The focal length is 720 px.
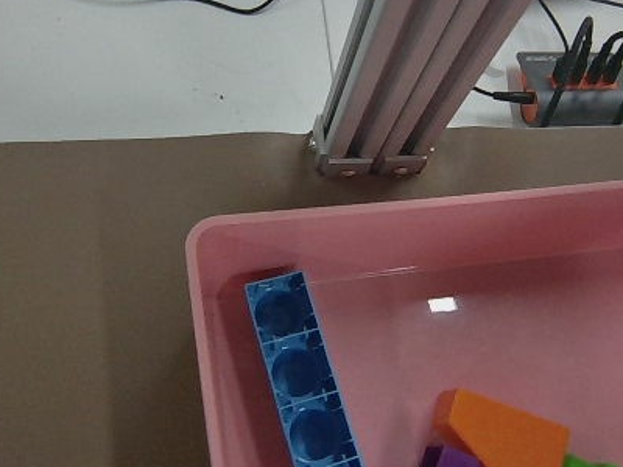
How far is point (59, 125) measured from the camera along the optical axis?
1.772 ft

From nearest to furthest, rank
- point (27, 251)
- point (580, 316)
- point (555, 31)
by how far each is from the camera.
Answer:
point (27, 251) < point (580, 316) < point (555, 31)

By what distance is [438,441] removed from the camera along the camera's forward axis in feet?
1.299

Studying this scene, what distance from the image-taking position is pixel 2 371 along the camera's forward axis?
37.7 cm

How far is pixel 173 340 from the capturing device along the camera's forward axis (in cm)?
39.3

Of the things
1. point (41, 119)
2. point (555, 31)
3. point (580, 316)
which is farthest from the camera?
point (555, 31)

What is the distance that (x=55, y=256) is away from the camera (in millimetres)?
399

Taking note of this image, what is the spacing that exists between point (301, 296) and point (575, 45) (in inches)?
10.55

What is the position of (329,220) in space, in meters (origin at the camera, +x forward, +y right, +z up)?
(0.328, 0.008, 0.006)

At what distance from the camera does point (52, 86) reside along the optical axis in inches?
21.62

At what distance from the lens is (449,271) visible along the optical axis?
0.428 m

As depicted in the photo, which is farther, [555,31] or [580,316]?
[555,31]

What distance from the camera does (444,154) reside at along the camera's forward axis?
1.475 ft

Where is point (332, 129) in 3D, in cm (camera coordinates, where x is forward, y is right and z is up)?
(38.7, 1.1, 5.6)

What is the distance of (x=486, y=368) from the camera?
0.413 metres

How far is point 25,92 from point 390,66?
0.329 meters

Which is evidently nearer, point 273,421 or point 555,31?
point 273,421

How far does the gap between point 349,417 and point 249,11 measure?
0.351 m

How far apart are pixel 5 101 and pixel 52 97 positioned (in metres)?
0.032

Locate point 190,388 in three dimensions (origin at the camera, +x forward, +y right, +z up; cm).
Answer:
(38.7, -6.3, -8.1)

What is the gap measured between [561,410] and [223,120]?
1.045 feet

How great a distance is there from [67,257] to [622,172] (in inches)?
13.69
